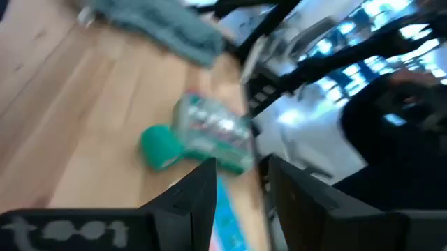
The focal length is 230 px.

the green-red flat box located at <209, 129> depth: 38 cm
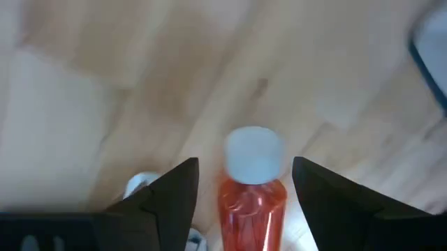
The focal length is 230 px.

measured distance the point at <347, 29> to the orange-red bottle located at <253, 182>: 10 cm
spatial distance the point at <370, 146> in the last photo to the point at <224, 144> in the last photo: 12 cm
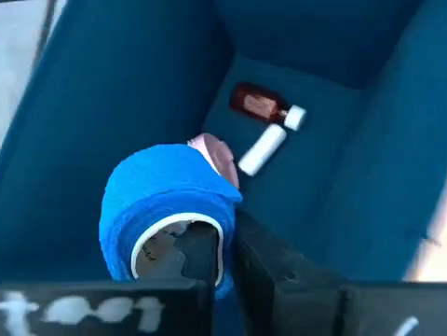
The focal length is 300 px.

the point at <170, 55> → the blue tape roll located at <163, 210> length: 30 cm
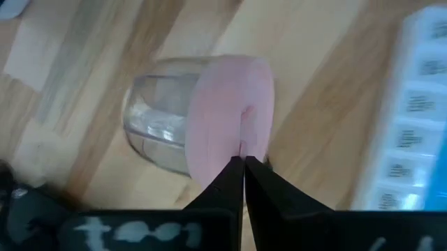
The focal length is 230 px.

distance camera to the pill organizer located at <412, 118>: 17 cm
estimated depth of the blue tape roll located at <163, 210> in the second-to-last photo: 9 cm
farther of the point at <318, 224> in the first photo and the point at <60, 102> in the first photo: the point at <60, 102> in the first photo
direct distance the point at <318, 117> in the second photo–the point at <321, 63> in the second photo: 4 cm
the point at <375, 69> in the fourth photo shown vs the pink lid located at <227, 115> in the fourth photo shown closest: the pink lid located at <227, 115> in the fourth photo shown
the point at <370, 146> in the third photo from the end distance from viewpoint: 17 cm
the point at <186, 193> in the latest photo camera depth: 24 cm
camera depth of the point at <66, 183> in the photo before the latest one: 29 cm
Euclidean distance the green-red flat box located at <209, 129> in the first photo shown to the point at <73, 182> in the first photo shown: 20 cm
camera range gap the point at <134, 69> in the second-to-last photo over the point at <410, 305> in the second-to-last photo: 27 cm
